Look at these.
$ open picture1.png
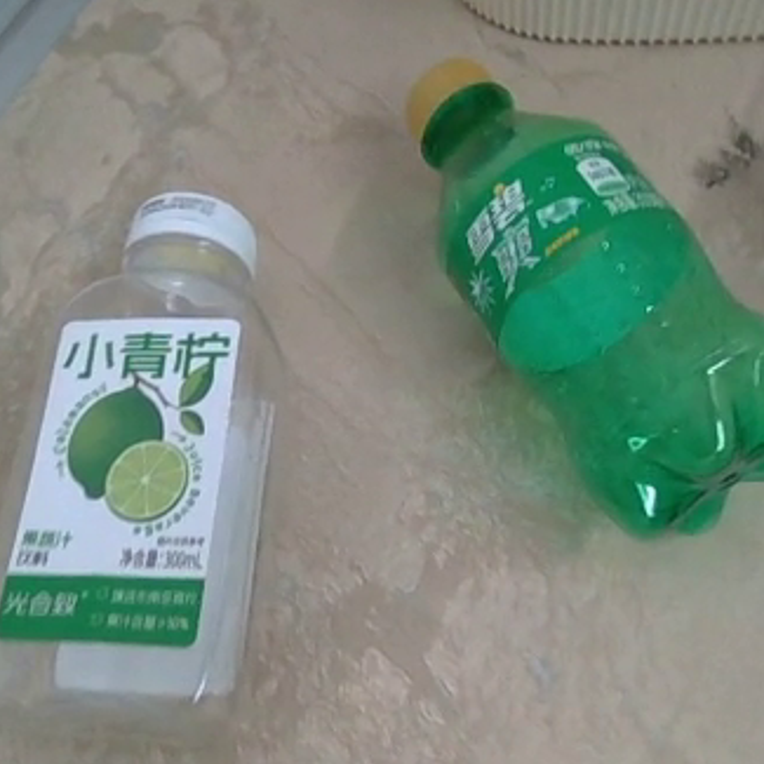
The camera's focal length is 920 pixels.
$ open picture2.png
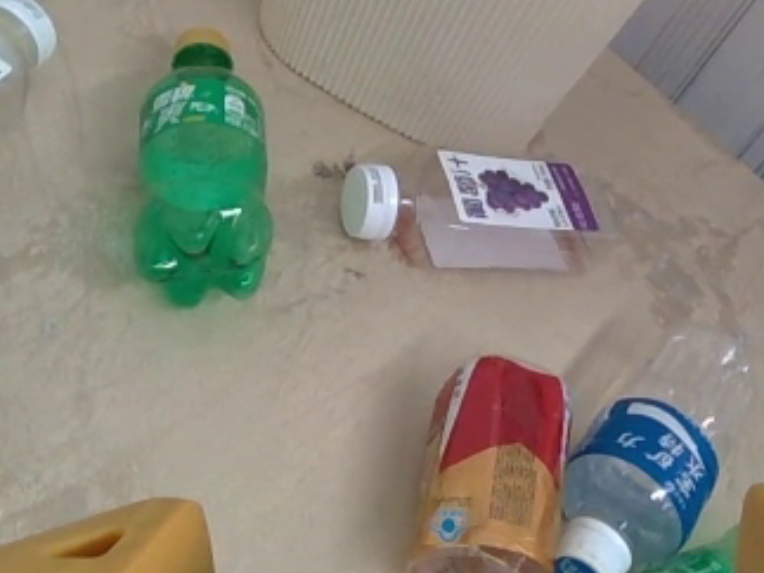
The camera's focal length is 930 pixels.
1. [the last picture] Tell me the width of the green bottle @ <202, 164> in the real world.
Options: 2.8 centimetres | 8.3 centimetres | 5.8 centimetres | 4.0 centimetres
5.8 centimetres
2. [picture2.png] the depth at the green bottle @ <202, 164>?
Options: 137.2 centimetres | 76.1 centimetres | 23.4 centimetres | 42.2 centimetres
42.2 centimetres
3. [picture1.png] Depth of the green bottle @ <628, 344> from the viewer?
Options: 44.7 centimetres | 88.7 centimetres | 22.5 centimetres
22.5 centimetres
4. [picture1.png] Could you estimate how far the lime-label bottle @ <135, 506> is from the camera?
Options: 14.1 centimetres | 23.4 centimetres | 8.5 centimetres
23.4 centimetres
